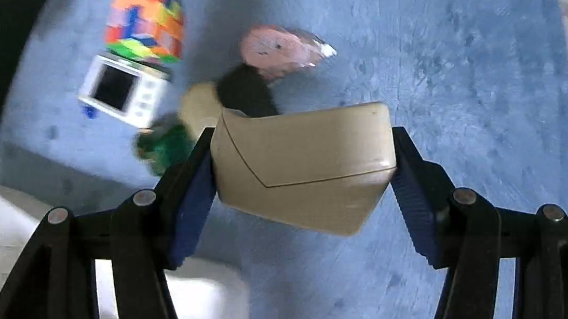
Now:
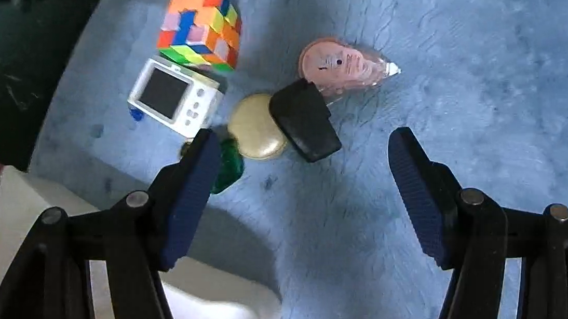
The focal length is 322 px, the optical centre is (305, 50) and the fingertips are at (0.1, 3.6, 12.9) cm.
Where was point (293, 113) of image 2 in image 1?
[238, 97]
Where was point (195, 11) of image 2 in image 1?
[141, 6]
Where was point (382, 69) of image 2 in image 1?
[318, 51]
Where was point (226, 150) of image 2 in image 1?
[176, 136]
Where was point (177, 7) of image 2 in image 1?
[123, 3]
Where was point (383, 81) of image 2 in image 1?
[319, 61]
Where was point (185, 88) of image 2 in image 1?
[134, 82]
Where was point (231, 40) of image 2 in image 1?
[176, 32]
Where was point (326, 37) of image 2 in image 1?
[264, 24]
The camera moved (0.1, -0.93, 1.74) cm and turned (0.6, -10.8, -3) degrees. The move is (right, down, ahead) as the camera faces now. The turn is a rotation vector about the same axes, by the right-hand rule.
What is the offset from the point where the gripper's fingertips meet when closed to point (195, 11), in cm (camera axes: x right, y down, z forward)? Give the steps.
In image 1: (141, 6)
Lens distortion: too large to triangulate
Estimated depth ≈ 26.6 cm
Right of the camera ≈ -9.5 cm
Down from the camera ≈ -3.4 cm
From the fingertips = (right, down, depth) − fingertips = (-9.5, -3.4, 26.6) − (0.1, 3.6, 12.9) = (-9.6, -7.0, 13.7) cm
Between the fingers? no
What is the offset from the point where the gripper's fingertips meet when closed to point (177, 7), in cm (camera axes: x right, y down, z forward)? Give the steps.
In image 1: (123, 3)
Lens distortion: too large to triangulate
Estimated depth ≈ 27.3 cm
Right of the camera ≈ -11.6 cm
Down from the camera ≈ -3.9 cm
From the fingertips = (right, down, depth) − fingertips = (-11.6, -3.9, 27.3) − (0.1, 3.6, 12.9) = (-11.7, -7.5, 14.4) cm
Between the fingers? no
